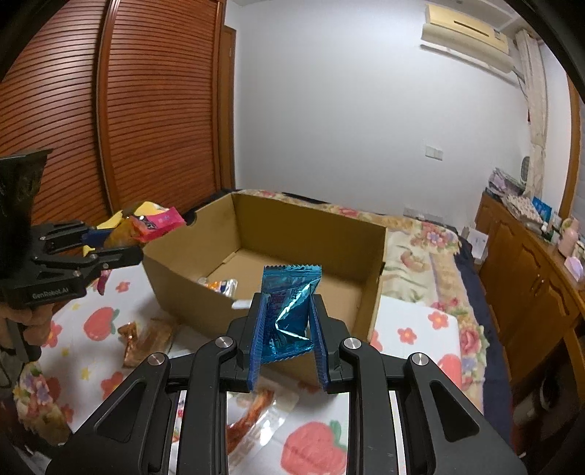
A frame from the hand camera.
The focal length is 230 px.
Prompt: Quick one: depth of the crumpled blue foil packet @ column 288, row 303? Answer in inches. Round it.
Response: 5 inches.

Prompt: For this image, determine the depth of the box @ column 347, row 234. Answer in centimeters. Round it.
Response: 37 centimeters.

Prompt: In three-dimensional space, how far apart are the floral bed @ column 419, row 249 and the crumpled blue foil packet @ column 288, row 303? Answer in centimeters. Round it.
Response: 112 centimeters.

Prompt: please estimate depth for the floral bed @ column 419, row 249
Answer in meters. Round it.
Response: 1.01 meters.

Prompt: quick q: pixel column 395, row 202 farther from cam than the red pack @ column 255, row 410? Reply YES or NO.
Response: YES.

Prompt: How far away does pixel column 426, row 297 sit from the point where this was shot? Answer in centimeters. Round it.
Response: 72 centimeters.

